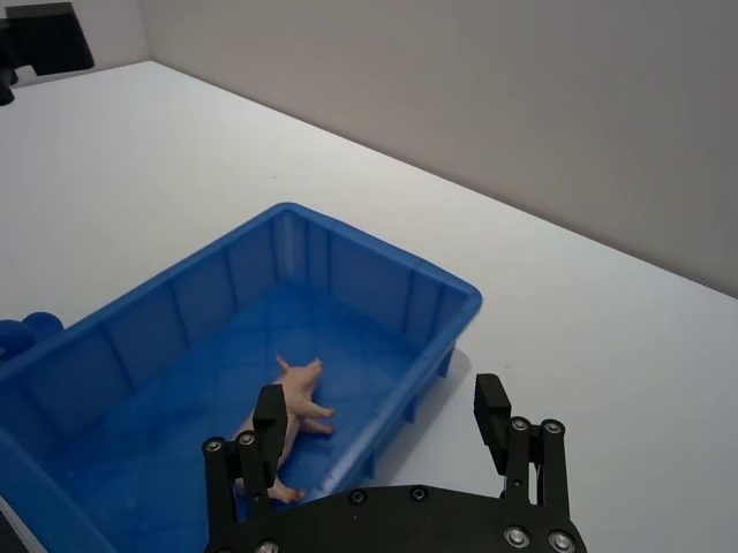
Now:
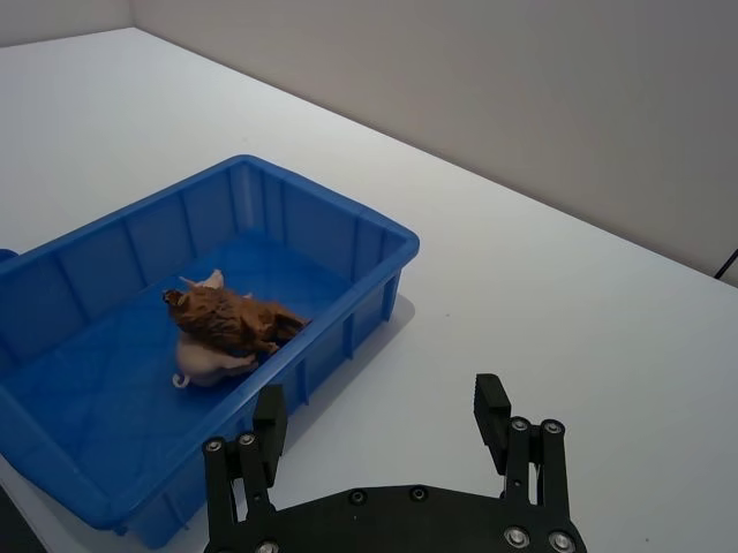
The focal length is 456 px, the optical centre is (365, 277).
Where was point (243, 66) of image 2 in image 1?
[266, 100]
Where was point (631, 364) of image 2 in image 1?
[706, 419]
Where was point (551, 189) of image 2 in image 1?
[595, 224]
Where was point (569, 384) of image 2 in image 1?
[643, 444]
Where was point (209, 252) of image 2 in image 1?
[251, 305]
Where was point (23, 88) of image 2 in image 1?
[48, 130]
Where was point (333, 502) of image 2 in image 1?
on the gripper
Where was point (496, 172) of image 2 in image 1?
[535, 206]
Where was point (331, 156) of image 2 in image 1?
[364, 193]
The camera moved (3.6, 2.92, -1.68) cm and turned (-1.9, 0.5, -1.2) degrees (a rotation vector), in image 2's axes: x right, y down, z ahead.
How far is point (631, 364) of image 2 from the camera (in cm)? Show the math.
Match in image 1: (706, 419)
Lens distortion: small
With the camera's turn undone = (706, 419) rotated by (1.9, -0.5, 1.2) degrees = (694, 409)
Shift in x = 694 − 631 = 63 px
Pixels from centre = 694 − 365 = 329 px
Depth = (focal length × move right − pixels from centre × move ahead) / shift = (456 × 3.6 − 329 × (-1.68)) / 63 = (1641.6 − (-552.72)) / 63 = 2194.32 / 63 = 34.8 cm
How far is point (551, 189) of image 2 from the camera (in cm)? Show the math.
Match in image 1: (595, 224)
Lens distortion: small
With the camera's turn undone = (595, 224) rotated by (1.9, -0.5, 1.2) degrees = (592, 214)
Shift in x = 592 − 551 = 41 px
Pixels from centre = 592 − 365 = 227 px
Depth = (focal length × move right − pixels from centre × move ahead) / shift = (456 × 3.6 − 227 × (-1.68)) / 41 = (1641.6 − (-381.36)) / 41 = 2022.96 / 41 = 49.3 cm
